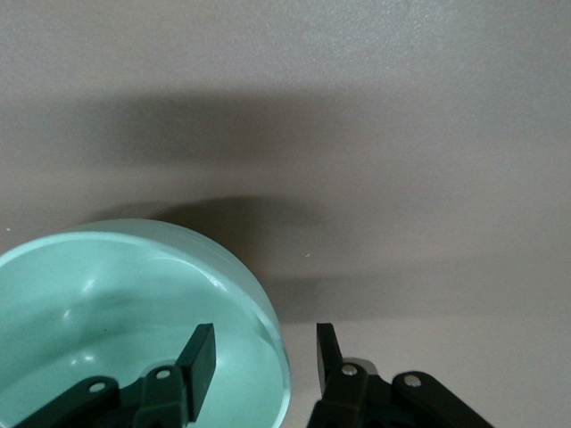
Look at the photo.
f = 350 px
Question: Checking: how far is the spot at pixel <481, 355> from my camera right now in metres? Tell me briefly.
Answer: 0.192 m from the camera.

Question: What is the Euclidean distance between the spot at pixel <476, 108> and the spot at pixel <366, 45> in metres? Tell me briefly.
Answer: About 0.054 m apart.

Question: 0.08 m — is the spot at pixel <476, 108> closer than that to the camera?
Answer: no

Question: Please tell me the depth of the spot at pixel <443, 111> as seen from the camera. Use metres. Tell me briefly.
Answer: It's roughly 0.146 m from the lens.

